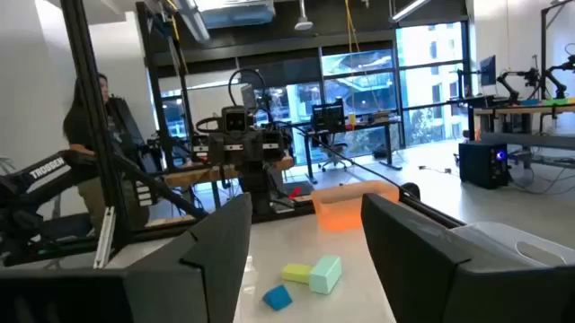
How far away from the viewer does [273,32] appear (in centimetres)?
430.9

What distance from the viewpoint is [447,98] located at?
453.9cm

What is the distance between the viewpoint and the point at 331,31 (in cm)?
437.1

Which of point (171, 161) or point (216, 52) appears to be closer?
point (171, 161)

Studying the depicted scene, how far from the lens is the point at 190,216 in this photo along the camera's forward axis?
32.59 inches

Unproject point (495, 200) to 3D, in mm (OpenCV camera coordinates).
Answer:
(2049, 402, 2842)

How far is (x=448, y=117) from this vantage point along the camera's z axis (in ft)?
14.940

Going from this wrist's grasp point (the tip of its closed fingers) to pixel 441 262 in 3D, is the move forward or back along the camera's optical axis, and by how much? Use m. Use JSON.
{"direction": "back", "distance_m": 0.045}

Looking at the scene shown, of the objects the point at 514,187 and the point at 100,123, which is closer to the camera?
the point at 100,123

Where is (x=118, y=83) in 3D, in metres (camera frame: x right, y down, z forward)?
(-1.475, -0.665, 2.552)

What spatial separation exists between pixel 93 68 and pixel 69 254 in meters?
0.471

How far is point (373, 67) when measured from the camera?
14.711 ft

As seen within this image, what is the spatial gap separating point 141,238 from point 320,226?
0.460 meters

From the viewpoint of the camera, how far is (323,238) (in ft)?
2.059

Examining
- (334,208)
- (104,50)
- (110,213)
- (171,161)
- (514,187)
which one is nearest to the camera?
(334,208)

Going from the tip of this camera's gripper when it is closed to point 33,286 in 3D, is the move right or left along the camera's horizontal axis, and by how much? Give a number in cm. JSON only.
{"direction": "left", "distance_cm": 4.1}

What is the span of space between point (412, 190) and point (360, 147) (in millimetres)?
4099

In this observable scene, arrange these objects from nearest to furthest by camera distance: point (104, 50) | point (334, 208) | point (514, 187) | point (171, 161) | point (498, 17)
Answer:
point (334, 208) < point (171, 161) < point (104, 50) < point (514, 187) < point (498, 17)

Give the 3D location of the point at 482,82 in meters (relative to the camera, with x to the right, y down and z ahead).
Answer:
(2.554, -0.996, 3.770)

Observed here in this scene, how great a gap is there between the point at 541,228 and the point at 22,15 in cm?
415.7

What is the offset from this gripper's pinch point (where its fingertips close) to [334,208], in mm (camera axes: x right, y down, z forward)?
(96, 90, 540)

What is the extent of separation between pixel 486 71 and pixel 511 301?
15.140 feet

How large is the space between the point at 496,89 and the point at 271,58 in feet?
9.910

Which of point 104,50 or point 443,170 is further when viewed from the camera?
point 443,170

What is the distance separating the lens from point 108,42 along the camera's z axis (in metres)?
2.532

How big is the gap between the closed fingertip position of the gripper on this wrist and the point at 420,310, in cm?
4.7

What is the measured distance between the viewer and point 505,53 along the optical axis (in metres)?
3.697
